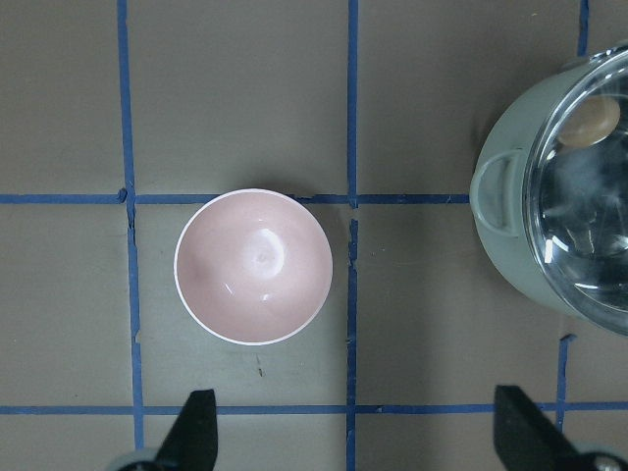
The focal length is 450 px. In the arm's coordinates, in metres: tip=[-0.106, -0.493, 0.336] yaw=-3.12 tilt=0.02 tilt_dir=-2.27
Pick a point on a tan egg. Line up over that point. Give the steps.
Tan egg: pixel (594, 120)
Where the gripper would land: (326, 270)
Gap right in the picture ≈ 0.246 m
Gap up in the picture ≈ 0.137 m
Picture right, in the arm's axes = (cos(yaw), sin(yaw)) = (cos(-3.12), sin(-3.12)) = (-1.000, -0.022)
Picture up, in the arm's axes = (-sin(yaw), cos(yaw)) = (0.022, -1.000)
Move = gap right × picture right + gap up × picture up = 0.246 × (-1.000, -0.022) + 0.137 × (0.022, -1.000) = (-0.243, -0.142) m
Goal = tip + move = (-0.106, -0.493) + (-0.243, -0.142) = (-0.349, -0.635) m
Distance to move = √((-0.243)² + (-0.142)²) = 0.281 m
Lined up already (within 0.02 m)? 0.281 ≥ 0.02, so no
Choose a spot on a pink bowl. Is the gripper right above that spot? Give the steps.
Pink bowl: pixel (253, 254)
Where the gripper would land: (326, 270)
Gap right in the picture ≈ -0.076 m
Gap up in the picture ≈ 0.010 m
Picture right, in the arm's axes = (cos(yaw), sin(yaw)) = (cos(-3.12), sin(-3.12)) = (-1.000, -0.022)
Picture up, in the arm's axes = (-sin(yaw), cos(yaw)) = (0.022, -1.000)
Move = gap right × picture right + gap up × picture up = -0.076 × (-1.000, -0.022) + 0.010 × (0.022, -1.000) = (0.076, -0.008) m
Goal = tip + move = (-0.106, -0.493) + (0.076, -0.008) = (-0.030, -0.501) m
Distance to move = √(0.076² + (-0.008)²) = 0.076 m
Lined up (within 0.02 m)? 0.076 ≥ 0.02, so no
